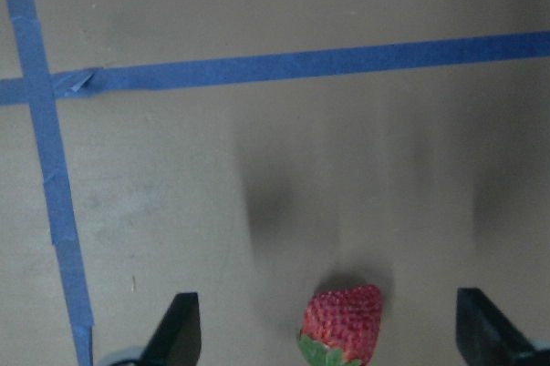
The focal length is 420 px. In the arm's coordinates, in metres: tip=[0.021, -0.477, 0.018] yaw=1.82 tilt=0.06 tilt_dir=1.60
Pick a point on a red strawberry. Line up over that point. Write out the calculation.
Red strawberry: pixel (339, 333)
Where the gripper would land: (322, 289)
Offset right in the picture ≈ 0.005 m
Offset up in the picture ≈ -0.012 m
Picture right, in the arm's axes = (cos(yaw), sin(yaw)) = (cos(1.82), sin(1.82)) = (-0.247, 0.969)
Picture up, in the arm's axes = (-sin(yaw), cos(yaw)) = (-0.969, -0.247)
Move = offset right × picture right + offset up × picture up = 0.005 × (-0.247, 0.969) + (-0.012) × (-0.969, -0.247) = (0.010, 0.008) m
New position = tip + move = (0.021, -0.477) + (0.010, 0.008) = (0.031, -0.469) m
Length of the move = √(0.010² + 0.008²) = 0.013 m
Lined up before the move (within 0.02 m)? 0.013 < 0.02, so yes
